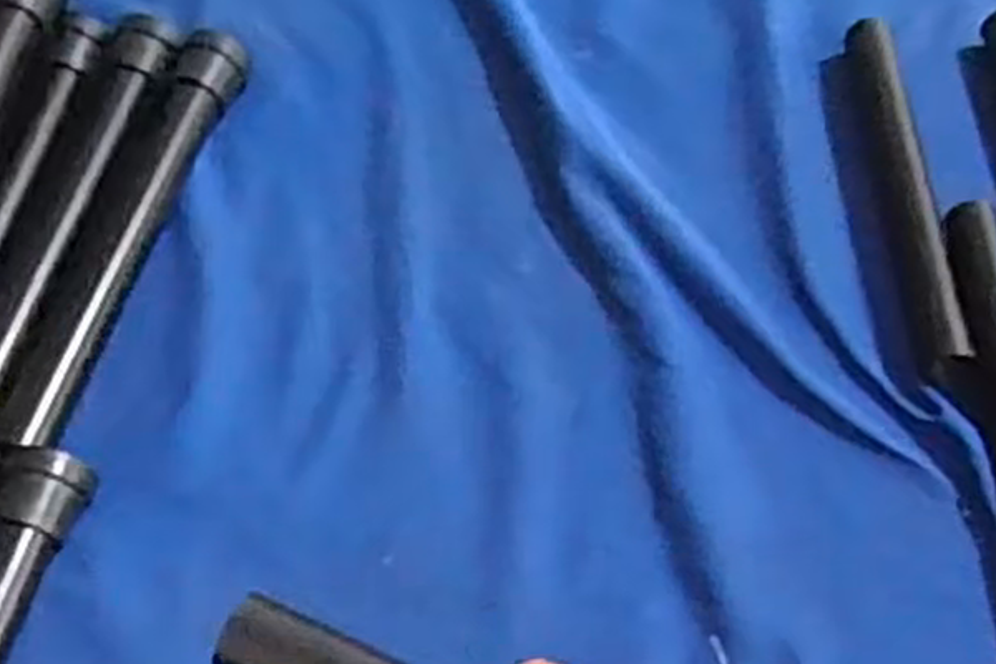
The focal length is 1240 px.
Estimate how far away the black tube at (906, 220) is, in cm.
58.8
